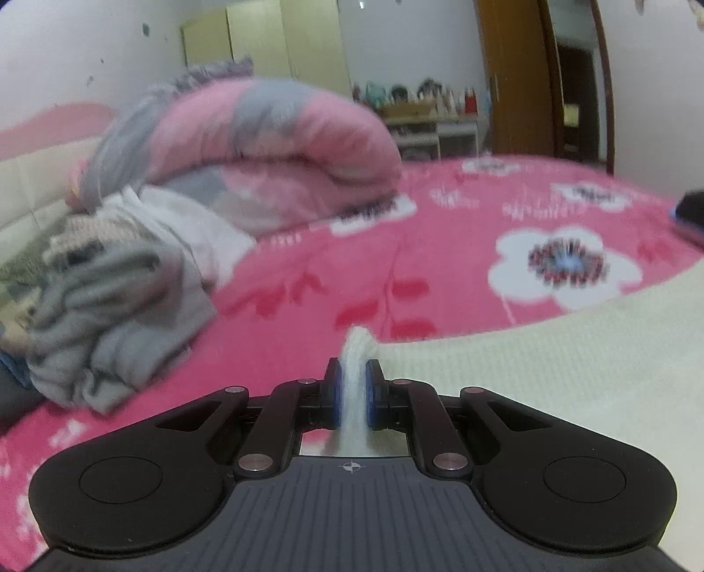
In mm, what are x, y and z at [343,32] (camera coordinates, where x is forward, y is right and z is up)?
(1872, -70, 1885)

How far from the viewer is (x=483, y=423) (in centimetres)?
7.6

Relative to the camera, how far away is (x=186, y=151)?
0.555 meters

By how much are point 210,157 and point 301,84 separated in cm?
25.5

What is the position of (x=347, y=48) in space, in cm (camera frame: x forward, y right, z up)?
(192.4, -3.8, 175.3)

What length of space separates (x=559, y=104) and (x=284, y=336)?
2.911 metres

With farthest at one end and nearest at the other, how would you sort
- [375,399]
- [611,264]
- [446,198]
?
1. [446,198]
2. [611,264]
3. [375,399]

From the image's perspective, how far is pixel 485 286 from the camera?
370mm

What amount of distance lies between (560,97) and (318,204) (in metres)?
2.649

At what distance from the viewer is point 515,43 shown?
1.670 m

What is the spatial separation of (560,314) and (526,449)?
29.9cm

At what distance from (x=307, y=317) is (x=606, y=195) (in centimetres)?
81.4

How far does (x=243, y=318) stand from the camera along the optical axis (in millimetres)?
379

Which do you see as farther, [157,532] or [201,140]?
[201,140]

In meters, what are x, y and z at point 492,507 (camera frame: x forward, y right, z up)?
(0.047, 0.025, -0.040)

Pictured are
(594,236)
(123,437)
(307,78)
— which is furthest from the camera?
(307,78)

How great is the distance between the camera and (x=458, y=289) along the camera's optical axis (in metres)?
0.373

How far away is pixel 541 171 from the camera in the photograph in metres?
0.909

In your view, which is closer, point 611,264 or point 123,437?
point 123,437

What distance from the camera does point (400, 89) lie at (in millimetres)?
1952

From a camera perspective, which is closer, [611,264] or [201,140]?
[611,264]

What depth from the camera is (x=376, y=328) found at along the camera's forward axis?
1.092 feet

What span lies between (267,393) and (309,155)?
19.31 inches
